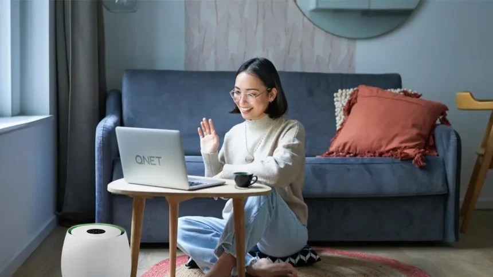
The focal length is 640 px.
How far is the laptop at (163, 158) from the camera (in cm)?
197.5
